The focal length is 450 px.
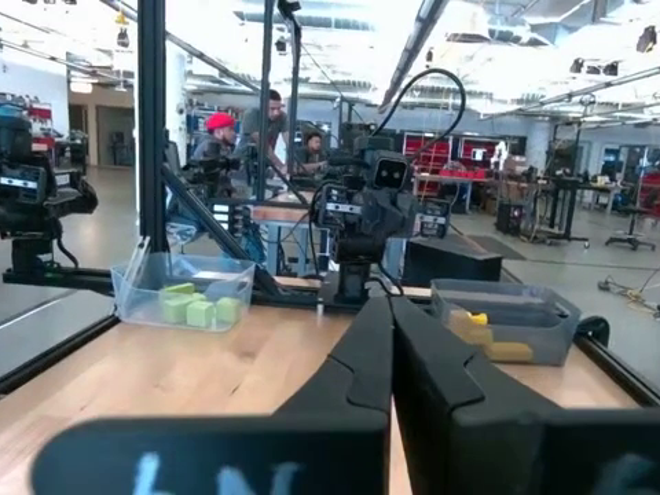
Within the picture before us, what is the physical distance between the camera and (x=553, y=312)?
752mm

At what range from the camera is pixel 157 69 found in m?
0.763

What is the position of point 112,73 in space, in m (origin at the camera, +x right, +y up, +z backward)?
(-2.218, 1.775, -4.614)

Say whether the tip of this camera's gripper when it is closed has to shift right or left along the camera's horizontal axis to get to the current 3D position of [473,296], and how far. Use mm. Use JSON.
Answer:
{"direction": "right", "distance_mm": 243}

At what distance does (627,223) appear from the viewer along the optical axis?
5.175 metres

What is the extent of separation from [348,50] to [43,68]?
2988 millimetres

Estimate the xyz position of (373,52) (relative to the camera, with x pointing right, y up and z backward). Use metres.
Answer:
(0.463, 2.065, -4.715)

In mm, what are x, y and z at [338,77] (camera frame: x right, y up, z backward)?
(101, 1832, -4815)

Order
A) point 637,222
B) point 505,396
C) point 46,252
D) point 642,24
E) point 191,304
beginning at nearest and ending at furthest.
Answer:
point 505,396
point 191,304
point 46,252
point 642,24
point 637,222

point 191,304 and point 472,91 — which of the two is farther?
point 472,91

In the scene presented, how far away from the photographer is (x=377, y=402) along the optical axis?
60 mm

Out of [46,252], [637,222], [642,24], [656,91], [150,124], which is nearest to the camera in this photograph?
[150,124]

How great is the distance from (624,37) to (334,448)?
5.903 meters

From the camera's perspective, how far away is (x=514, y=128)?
514.9 cm

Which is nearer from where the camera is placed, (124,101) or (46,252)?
(46,252)

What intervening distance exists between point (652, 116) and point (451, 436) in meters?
6.136

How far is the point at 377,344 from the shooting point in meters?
0.079

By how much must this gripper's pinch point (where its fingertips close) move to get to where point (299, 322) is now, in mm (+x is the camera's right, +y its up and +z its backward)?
(-65, -104, -629)

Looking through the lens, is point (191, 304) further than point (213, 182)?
No

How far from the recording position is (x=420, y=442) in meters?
0.081

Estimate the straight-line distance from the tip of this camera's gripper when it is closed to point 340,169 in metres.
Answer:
0.606

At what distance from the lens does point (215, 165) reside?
2.005 meters

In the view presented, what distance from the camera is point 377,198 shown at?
0.618 metres

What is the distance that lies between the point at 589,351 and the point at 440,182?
490.6 centimetres

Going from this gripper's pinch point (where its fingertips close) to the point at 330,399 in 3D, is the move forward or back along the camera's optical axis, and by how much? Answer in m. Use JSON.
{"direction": "back", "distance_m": 0.048}

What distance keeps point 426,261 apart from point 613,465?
2684 mm

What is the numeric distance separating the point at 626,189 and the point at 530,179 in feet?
3.711
